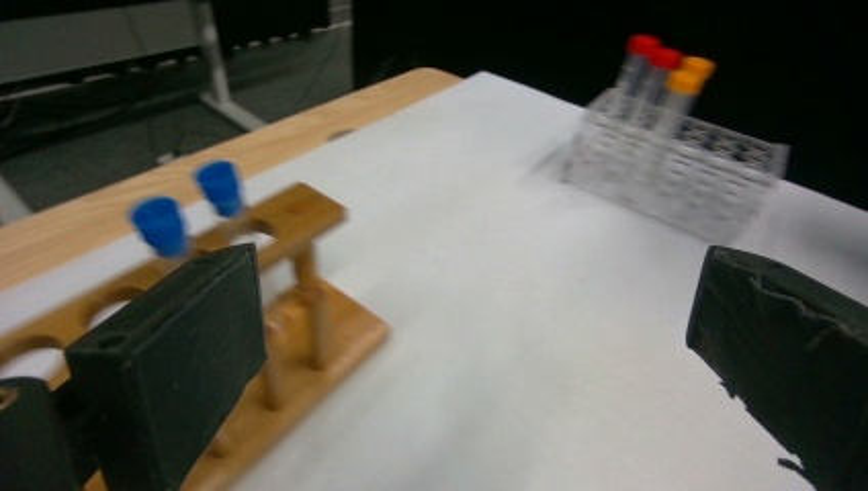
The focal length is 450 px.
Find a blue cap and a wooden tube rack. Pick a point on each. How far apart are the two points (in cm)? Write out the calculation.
Blue cap: at (218, 179), depth ≈ 17.5 cm
Wooden tube rack: at (314, 369), depth ≈ 23.6 cm
Offset in the image plane ≈ 9.5 cm
Depth offset = 23.6 - 17.5 = 6.1 cm
Distance = √(offset in the image plane² + depth offset²) = √(9.5² + 6.1²) = 11.3 cm
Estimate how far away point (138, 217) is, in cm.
15.5
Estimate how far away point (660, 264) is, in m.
0.354
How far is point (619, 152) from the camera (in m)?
0.393
